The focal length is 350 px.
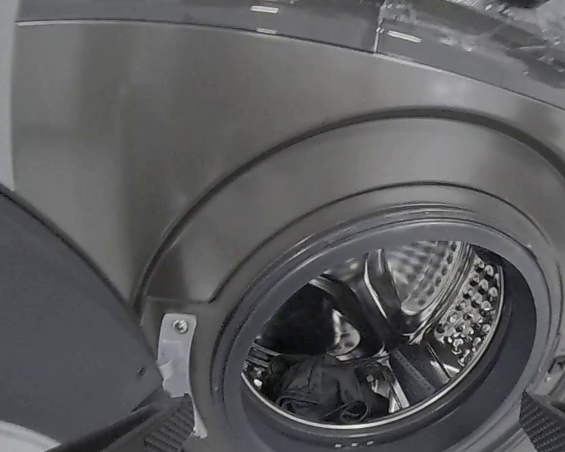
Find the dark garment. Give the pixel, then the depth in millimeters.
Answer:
(316, 385), 470 millimeters

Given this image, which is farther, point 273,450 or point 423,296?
point 423,296

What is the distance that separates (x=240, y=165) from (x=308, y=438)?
1.094ft

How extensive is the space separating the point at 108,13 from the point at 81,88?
43mm

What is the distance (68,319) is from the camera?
0.137m

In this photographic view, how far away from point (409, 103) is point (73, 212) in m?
0.212

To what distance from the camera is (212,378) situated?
258mm

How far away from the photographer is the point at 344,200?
21.9 cm

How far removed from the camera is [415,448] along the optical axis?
13.77 inches

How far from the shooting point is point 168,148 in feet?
0.634

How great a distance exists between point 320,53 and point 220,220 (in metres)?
0.113

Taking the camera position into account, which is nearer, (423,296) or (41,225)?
(41,225)

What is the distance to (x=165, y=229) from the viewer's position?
0.212 meters

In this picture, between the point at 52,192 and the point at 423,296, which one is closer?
the point at 52,192

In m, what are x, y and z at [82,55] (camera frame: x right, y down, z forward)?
(-0.113, -0.091, 0.171)

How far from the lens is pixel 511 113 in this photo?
7.41 inches

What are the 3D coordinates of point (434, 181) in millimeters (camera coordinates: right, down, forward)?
(100, -30, 216)

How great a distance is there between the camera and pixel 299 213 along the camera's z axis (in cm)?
22.0
